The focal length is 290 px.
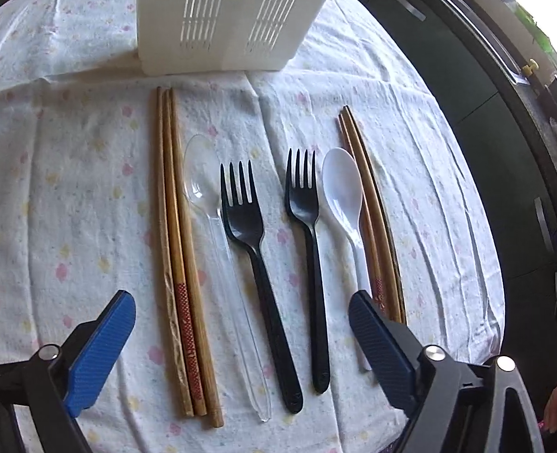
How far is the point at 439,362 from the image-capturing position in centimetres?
6.8

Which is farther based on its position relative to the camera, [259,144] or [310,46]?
[310,46]

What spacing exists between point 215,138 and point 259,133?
0.034 meters

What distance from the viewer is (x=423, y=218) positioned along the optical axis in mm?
251

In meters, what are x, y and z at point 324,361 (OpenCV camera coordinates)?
(0.033, 0.090, 0.176)

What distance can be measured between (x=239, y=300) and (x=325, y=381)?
0.083 metres

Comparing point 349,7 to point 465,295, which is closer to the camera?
point 465,295

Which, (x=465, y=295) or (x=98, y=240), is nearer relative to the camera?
(x=98, y=240)

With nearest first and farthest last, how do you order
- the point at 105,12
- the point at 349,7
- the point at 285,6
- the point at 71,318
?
the point at 71,318, the point at 285,6, the point at 105,12, the point at 349,7

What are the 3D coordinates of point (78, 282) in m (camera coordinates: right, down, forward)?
(-0.117, 0.035, 0.136)

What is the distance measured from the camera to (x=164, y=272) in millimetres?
155

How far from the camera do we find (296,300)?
0.183 meters

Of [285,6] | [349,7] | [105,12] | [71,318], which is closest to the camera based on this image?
[71,318]

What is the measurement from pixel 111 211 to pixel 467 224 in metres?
0.354

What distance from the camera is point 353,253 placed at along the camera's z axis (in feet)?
0.686

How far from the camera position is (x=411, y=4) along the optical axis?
48.4 centimetres

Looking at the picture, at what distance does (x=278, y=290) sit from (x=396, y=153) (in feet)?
0.603

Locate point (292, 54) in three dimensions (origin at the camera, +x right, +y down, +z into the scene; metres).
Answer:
(0.017, -0.152, 0.222)

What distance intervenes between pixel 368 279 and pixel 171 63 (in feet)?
0.744

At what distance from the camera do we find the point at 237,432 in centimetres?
14.4

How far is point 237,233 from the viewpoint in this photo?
0.588 ft

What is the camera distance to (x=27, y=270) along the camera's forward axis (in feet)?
0.405

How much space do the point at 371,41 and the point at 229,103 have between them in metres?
0.269
